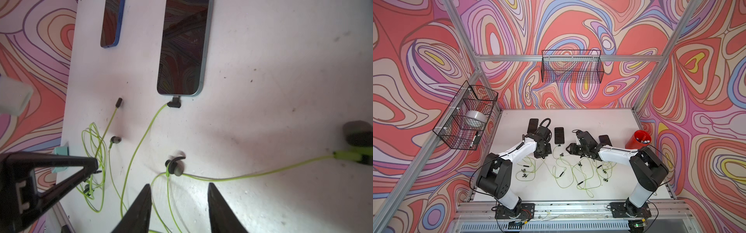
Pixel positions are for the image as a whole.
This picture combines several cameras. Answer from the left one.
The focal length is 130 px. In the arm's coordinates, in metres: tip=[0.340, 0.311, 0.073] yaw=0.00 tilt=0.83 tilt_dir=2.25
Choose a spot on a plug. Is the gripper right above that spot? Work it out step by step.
Plug: at (174, 104)
Spot straight below the gripper: (212, 172)
Offset right in the picture ≈ -0.048 m
Offset up in the picture ≈ 0.077 m
Picture right, in the arm's axes = (cos(yaw), sin(yaw)) = (cos(0.00), sin(0.00)) = (1.000, 0.000)
Picture up, in the arm's axes = (-sin(yaw), cos(yaw)) = (0.000, 1.000)
Move = offset right × picture right + offset up × picture up = -0.048 × (1.000, 0.000) + 0.077 × (0.000, 1.000) = (-0.048, 0.077) m
Goal = tip + move = (0.340, 0.311) + (-0.048, 0.077) = (0.292, 0.388) m
Distance to move = √((-0.048)² + 0.077²) = 0.091 m
Lined up (within 0.02 m)? 0.091 ≥ 0.02, so no
